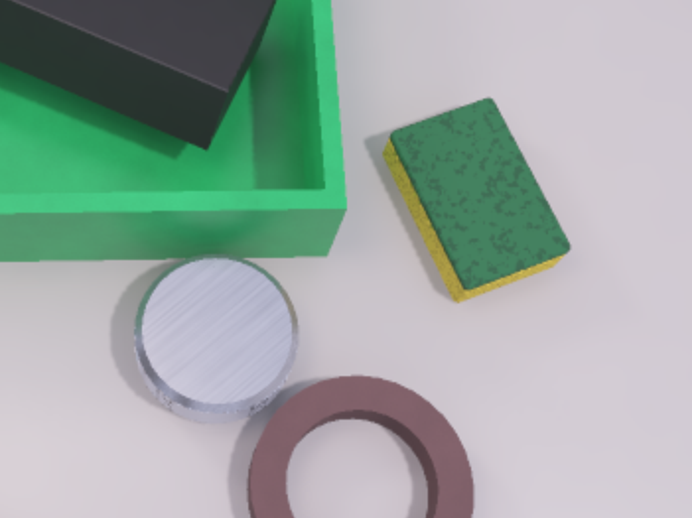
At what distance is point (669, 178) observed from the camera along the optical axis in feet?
2.356

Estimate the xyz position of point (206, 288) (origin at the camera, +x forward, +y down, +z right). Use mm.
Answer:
(619, 15, -72)

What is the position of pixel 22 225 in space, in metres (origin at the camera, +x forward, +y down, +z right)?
(0.591, -0.017, -0.163)

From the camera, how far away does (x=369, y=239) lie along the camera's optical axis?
0.679 meters

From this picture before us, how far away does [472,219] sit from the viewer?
660 mm

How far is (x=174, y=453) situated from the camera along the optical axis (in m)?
0.624

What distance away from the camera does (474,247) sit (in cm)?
65.5

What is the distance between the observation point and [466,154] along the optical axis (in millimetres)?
672

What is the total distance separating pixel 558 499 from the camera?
648 millimetres

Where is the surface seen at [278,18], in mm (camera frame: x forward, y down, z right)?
(713, -144, -40)

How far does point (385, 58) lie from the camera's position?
0.718 meters

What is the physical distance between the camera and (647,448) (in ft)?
2.178
